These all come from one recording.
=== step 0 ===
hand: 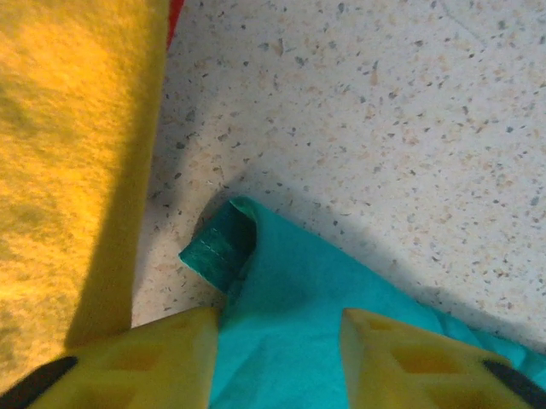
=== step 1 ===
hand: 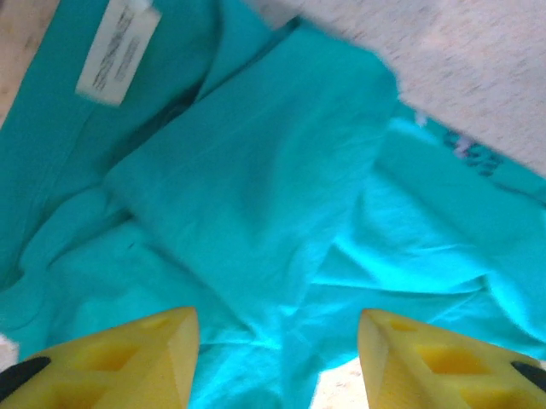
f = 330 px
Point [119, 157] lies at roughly 14.4 cm from the camera.
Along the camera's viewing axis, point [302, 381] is 20.4 cm out.
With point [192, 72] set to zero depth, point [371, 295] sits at 7.7 cm.
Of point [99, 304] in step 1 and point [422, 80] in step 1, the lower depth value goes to point [99, 304] in step 1.
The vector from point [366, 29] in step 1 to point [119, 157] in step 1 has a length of 15.8 cm.
